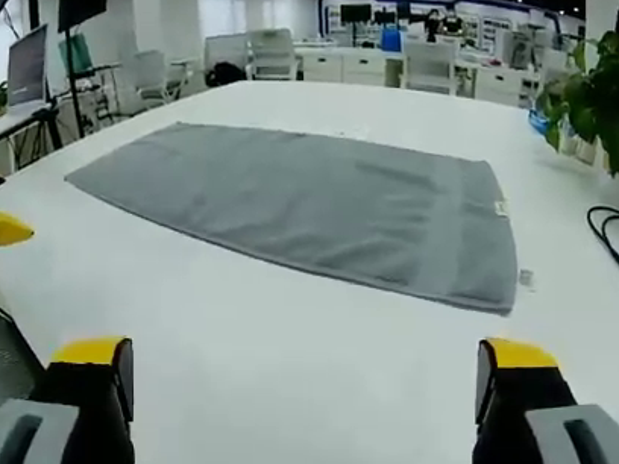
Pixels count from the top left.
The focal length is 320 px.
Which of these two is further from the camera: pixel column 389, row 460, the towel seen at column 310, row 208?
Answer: towel seen at column 310, row 208
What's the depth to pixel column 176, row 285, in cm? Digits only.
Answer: 27.3
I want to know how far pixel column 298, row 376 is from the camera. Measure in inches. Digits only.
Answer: 8.0
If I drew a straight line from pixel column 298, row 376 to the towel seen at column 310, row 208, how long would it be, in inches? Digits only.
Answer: 8.5
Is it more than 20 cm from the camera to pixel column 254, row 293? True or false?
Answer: true
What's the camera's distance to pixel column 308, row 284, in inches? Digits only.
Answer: 10.9
